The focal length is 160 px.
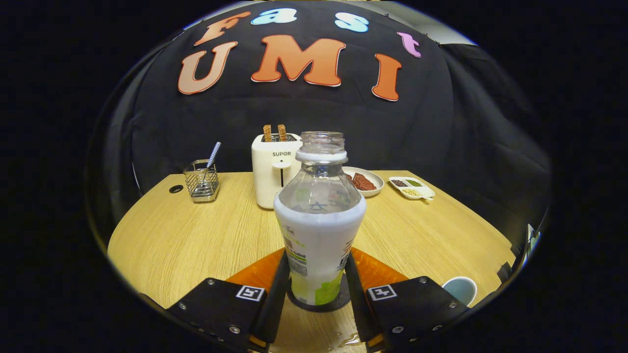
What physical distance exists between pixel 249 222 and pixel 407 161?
0.834 metres

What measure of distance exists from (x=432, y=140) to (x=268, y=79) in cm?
94.0

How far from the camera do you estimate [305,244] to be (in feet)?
0.294

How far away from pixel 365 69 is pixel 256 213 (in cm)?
72.9

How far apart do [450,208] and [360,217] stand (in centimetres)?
54.0

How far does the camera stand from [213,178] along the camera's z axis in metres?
0.359

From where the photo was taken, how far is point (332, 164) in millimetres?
92

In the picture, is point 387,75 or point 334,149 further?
point 387,75

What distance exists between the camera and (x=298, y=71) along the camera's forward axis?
452mm

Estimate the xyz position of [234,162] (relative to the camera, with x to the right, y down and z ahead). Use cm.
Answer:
(-32.5, -9.0, 56.5)

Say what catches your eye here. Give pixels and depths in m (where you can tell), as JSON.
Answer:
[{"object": "bottle", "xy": [319, 230], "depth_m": 0.082}, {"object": "dark coaster", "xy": [338, 300]}]

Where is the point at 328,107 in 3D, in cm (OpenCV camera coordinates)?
(4.2, -33.2, 55.4)

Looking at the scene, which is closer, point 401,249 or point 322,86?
point 401,249

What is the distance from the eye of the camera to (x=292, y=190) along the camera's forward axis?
0.308 ft

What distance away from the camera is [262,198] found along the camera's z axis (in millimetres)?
330

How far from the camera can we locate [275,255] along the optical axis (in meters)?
0.128

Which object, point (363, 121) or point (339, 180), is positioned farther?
point (363, 121)

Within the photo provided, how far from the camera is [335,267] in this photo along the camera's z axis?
107 millimetres
